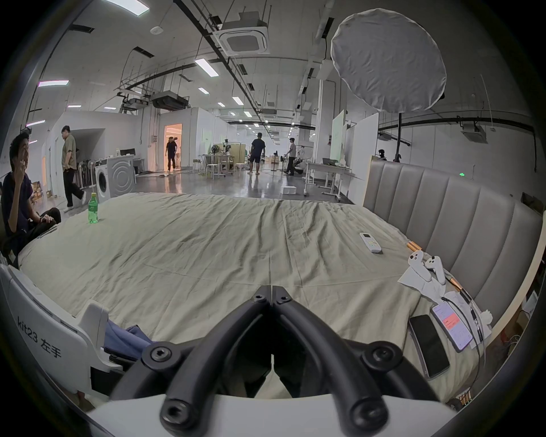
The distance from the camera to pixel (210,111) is 6.6 m.
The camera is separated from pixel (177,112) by 5.5 m.
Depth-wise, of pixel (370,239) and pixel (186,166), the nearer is pixel (370,239).
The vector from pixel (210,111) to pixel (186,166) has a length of 3.1 m.
